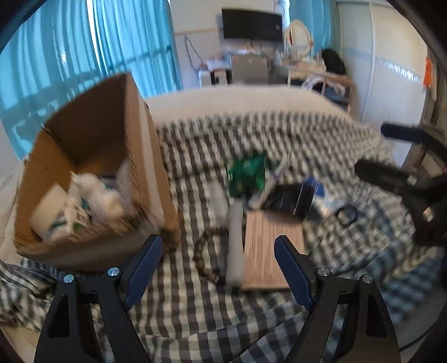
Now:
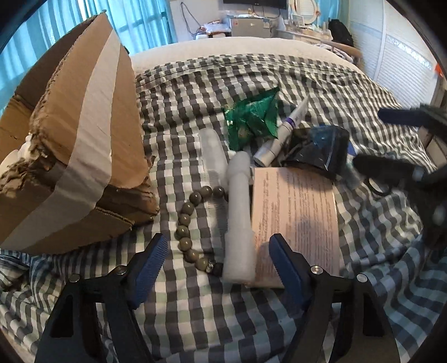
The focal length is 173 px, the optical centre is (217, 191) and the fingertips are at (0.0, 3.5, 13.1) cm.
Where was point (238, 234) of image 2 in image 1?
[235, 256]
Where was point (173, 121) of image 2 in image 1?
[187, 174]
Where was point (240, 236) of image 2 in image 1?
[237, 257]
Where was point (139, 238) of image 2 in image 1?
[166, 261]
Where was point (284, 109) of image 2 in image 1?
[272, 164]
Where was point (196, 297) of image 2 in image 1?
[207, 298]
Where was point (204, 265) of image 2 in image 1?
[213, 278]
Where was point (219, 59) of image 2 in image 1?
[223, 121]
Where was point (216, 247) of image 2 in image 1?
[221, 266]
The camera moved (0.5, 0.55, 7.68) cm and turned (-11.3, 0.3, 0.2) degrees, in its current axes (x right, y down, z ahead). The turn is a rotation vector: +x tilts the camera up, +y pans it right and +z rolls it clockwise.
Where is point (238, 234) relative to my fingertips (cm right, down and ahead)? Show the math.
In image 1: (235, 256)
Lens distortion: too large to triangulate
Depth by eye ≈ 11.6 cm
Right of the camera = (x - centre x) * depth / focal length = (238 - 217) * 11.6 / 173 = 1.4 cm
Down from the camera = (y - centre y) * depth / focal length = (234 - 191) * 11.6 / 173 = 2.9 cm
From the fingertips = (right, down, depth) - fingertips = (1.4, 2.9, 11.6) - (0.0, 3.5, 13.1) = (1.4, -0.6, -1.5) cm
Between the fingers? yes
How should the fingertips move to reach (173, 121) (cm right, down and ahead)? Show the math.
In image 1: (187, 174)
Lens distortion: too large to triangulate
Depth by eye ≈ 20.9 cm
Right of the camera ≈ -5.8 cm
Down from the camera ≈ -9.2 cm
From the fingertips = (right, down, depth) - fingertips = (-5.8, -9.2, 20.9) - (0.0, 3.5, 13.1) = (-5.8, -12.7, 7.8) cm
Between the fingers? no
